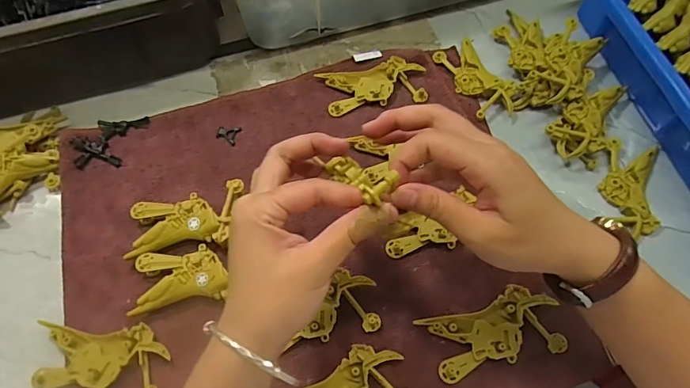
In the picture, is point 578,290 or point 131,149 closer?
point 578,290

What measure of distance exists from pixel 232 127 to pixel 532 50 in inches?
11.94

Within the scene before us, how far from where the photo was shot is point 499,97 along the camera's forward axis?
42.2 cm

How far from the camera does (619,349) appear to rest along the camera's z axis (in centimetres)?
27.6

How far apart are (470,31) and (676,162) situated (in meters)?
0.23

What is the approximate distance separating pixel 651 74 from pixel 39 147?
561mm

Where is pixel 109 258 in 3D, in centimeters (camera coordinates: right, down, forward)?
(-19.9, 5.5, 37.2)

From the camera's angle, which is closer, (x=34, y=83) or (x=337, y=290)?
(x=337, y=290)

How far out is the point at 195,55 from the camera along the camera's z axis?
1.490 ft

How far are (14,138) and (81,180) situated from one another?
7.1cm

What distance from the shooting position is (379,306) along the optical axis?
346 mm

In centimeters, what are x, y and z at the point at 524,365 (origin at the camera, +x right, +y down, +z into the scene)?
(13.3, 12.7, 32.5)

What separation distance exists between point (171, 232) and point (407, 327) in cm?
20.6

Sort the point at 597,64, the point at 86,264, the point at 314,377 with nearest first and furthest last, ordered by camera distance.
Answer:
the point at 314,377, the point at 86,264, the point at 597,64

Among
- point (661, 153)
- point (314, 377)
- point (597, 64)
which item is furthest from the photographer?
point (597, 64)

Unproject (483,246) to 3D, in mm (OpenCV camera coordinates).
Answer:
(77, 29, 244)

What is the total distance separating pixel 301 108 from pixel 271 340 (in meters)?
0.26

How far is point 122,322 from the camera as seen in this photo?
0.35 m

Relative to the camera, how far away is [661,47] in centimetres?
38.2

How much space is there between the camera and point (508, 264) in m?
0.25

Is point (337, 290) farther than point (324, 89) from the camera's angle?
No

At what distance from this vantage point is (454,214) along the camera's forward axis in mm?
246

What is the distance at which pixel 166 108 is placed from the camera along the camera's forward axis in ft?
1.45
